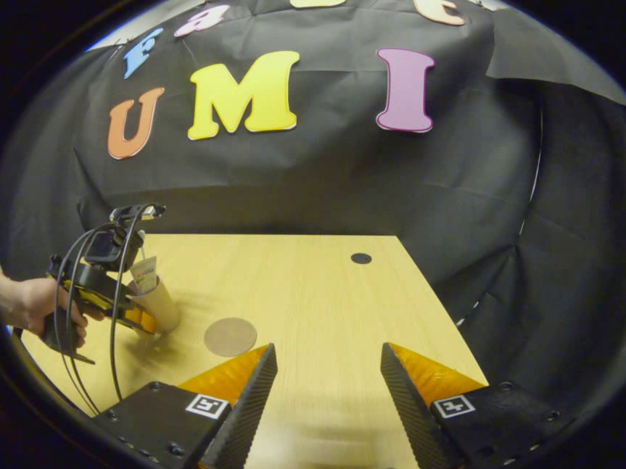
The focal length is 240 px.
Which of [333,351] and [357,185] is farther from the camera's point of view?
[357,185]

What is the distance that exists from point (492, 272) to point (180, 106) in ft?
4.041

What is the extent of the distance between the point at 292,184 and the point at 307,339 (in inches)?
18.41

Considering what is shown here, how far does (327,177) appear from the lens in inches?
24.65

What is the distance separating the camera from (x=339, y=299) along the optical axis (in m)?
0.430

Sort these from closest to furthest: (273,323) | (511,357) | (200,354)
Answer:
(200,354) → (273,323) → (511,357)

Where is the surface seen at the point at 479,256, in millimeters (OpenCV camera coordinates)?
(545, 77, 617)

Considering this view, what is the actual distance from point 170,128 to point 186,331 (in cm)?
66.3

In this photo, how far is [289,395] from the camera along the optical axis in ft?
0.773

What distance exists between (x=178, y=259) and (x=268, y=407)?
492 mm

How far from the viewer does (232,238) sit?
687 millimetres

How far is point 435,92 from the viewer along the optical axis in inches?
17.90

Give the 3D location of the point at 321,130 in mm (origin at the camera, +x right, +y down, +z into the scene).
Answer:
(18, -316, 567)

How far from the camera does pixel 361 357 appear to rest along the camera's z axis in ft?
0.973

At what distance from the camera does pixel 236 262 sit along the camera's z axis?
1.812 feet

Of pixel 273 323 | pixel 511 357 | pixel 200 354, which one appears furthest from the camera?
pixel 511 357

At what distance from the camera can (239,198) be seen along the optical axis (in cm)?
66.9

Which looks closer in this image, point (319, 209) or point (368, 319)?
point (368, 319)

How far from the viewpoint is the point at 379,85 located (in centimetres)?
48.0

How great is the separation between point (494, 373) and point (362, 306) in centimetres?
71.4

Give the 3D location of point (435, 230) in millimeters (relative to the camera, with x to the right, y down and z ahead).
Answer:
(371, -19, 637)

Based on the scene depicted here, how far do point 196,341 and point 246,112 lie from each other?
2.110 feet

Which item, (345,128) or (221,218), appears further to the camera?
(221,218)
